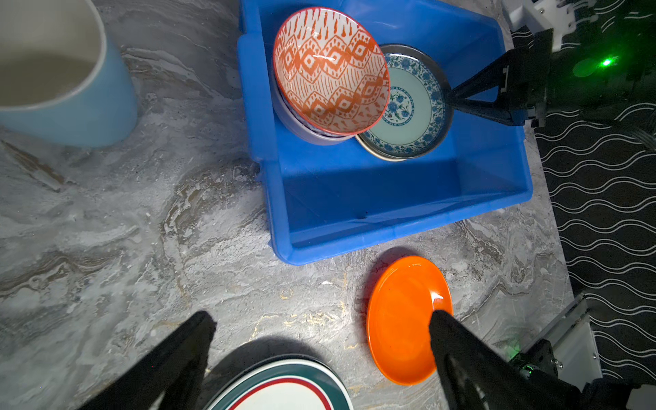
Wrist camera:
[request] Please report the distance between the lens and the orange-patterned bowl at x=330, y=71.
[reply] Around 25.9 cm.
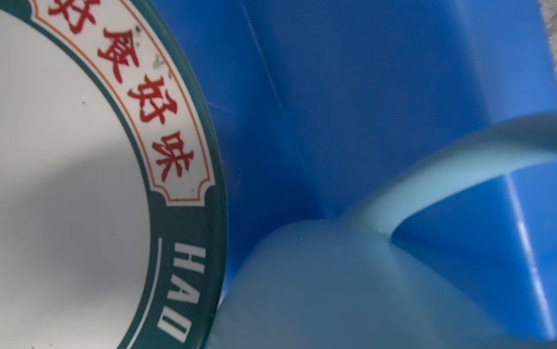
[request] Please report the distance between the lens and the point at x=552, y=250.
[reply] Around 9.9 cm.
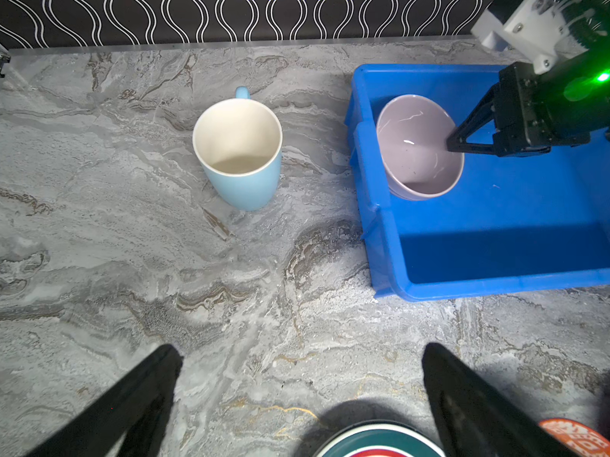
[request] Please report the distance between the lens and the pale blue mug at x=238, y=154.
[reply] Around 30.5 cm.
